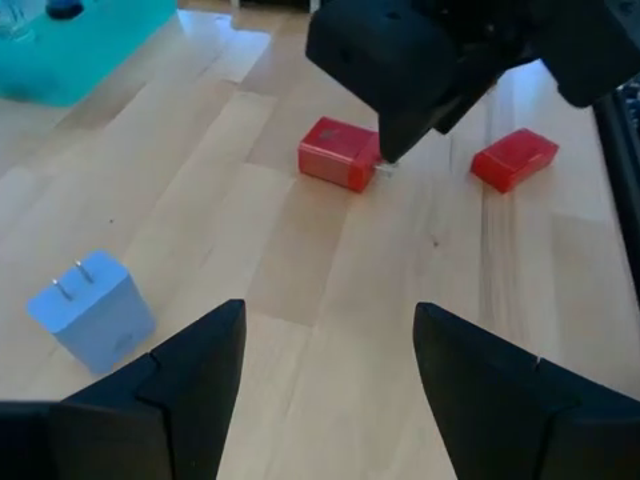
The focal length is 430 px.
I'd like to know which is nearer the camera: the lavender plug block @ column 96, row 310 or the point at column 30, row 250. the lavender plug block @ column 96, row 310
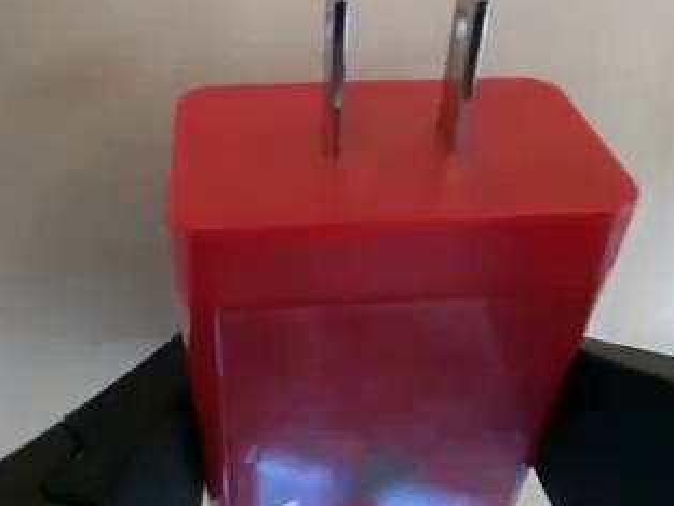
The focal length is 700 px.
I'd like to know which is nearer the camera: the point at column 623, row 37 or the prongs @ column 463, row 63. the prongs @ column 463, row 63
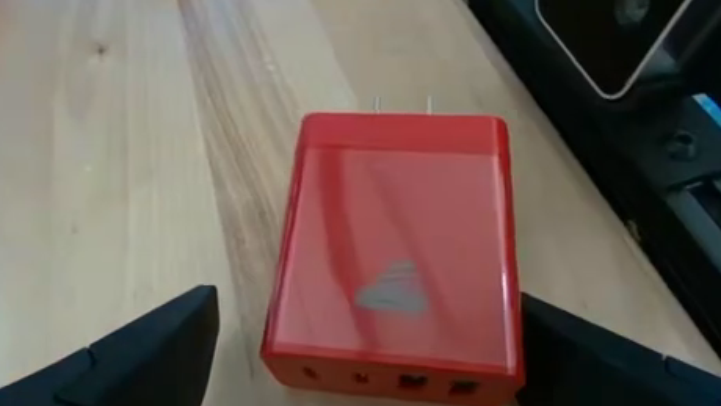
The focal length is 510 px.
I'd like to know which is nearer the camera: the point at column 666, row 137 or the red plug-in block @ column 395, row 254. the red plug-in block @ column 395, row 254
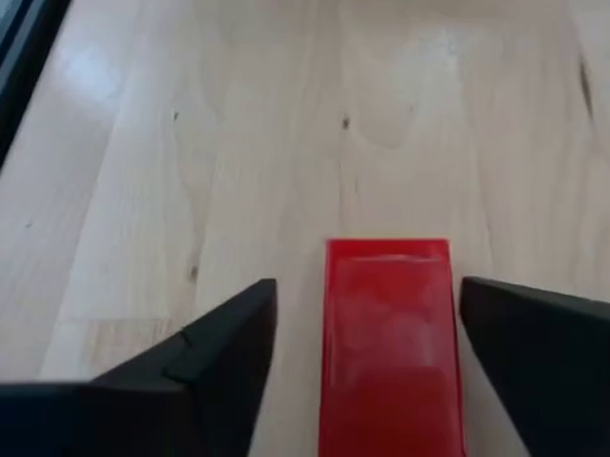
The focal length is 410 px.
I'd like to know which is nearer the camera: the red block @ column 389, row 337 or the point at column 331, row 230. the red block @ column 389, row 337
